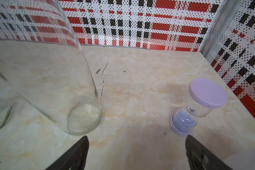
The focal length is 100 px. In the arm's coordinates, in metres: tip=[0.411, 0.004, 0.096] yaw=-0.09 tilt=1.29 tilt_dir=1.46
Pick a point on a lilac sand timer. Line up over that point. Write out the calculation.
Lilac sand timer: pixel (195, 109)
Going straight down, the gripper lands at: (132, 164)
Offset right in the image ≈ 0.084 m
Offset up in the image ≈ 0.047 m
Image right, in the arm's axes = (cos(yaw), sin(yaw)) = (cos(-0.09), sin(-0.09)) = (0.996, -0.090)
Image up, in the arm's axes = (-sin(yaw), cos(yaw)) = (0.090, 0.996)
Move = offset right × image right + offset up × image up = 0.084 × (0.996, -0.090) + 0.047 × (0.090, 0.996) = (0.088, 0.039) m
Target = tip + move = (0.411, 0.004) + (0.088, 0.039) = (0.499, 0.043) m
Length of the move = √(0.088² + 0.039²) = 0.096 m
Lined up before moving (within 0.02 m)? 0.096 ≥ 0.02, so no
